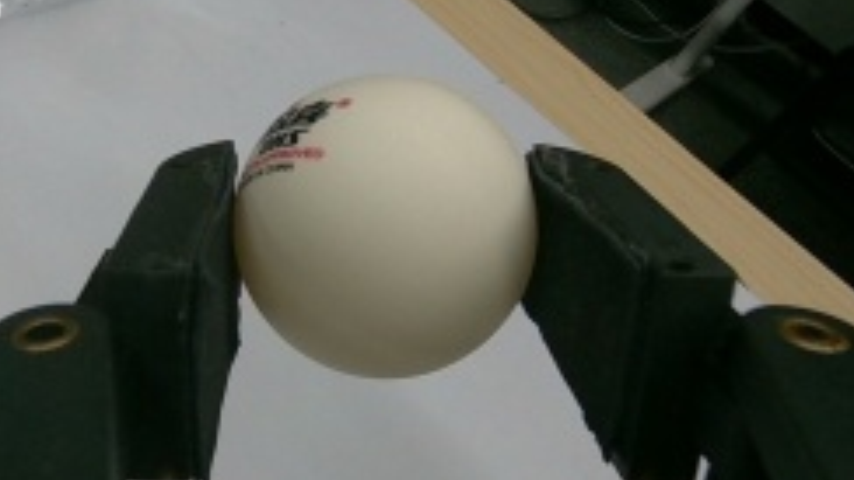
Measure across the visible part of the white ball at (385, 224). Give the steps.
Real size ≈ 3.6 cm
Edges: (385, 78), (385, 376)
Size in pixels = 376 − 78 = 298 px
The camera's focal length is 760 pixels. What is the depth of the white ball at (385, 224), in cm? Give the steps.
Depth = focal length × real size / size in pixels = 760 × 3.6 / 298 = 9.2 cm
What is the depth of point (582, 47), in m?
1.606
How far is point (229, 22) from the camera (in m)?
0.372
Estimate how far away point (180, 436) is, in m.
0.075
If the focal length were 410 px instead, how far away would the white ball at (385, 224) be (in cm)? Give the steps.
Depth = focal length × real size / size in pixels = 410 × 3.6 / 298 = 5.0 cm
